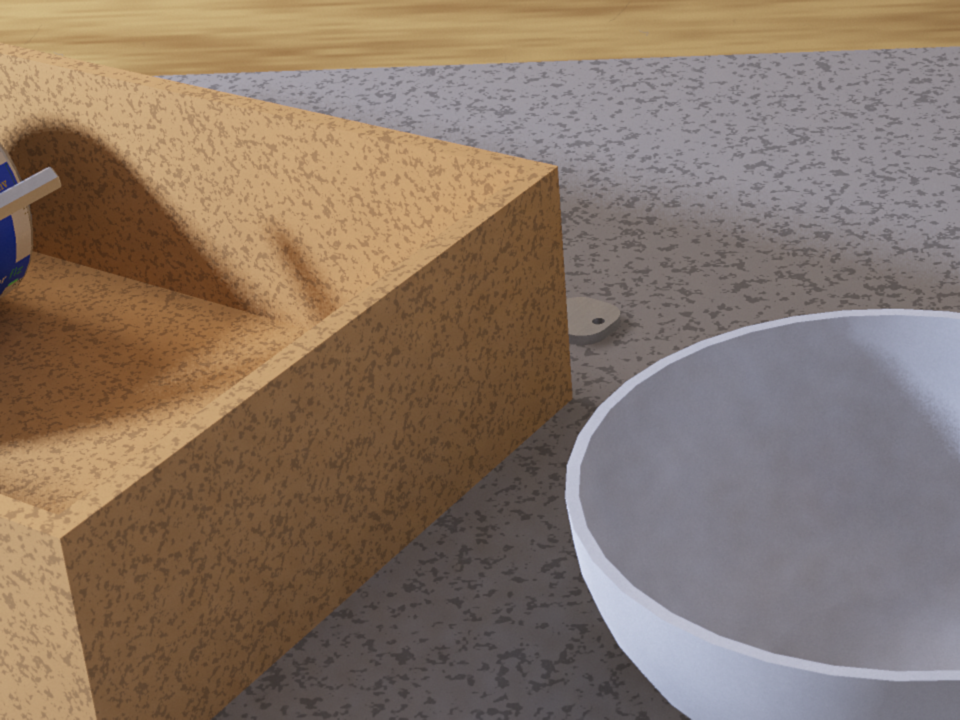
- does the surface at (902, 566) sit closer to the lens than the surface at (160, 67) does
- yes
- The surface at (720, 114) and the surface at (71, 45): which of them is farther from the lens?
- the surface at (71, 45)
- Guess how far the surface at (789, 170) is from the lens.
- 78.7 cm
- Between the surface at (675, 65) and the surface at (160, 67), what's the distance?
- 36.7 cm
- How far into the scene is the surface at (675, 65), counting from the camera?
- 87.1 cm
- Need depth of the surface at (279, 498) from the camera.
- 55.7 cm
